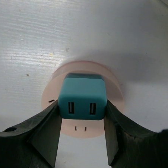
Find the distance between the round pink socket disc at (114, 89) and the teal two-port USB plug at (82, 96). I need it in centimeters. Close to 5.6 cm.
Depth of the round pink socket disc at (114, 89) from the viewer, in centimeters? Maybe 16.3 cm.
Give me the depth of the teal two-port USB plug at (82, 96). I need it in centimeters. Looks like 12.1 cm.
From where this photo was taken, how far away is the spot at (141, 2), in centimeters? The spot at (141, 2) sits about 14.4 cm away.
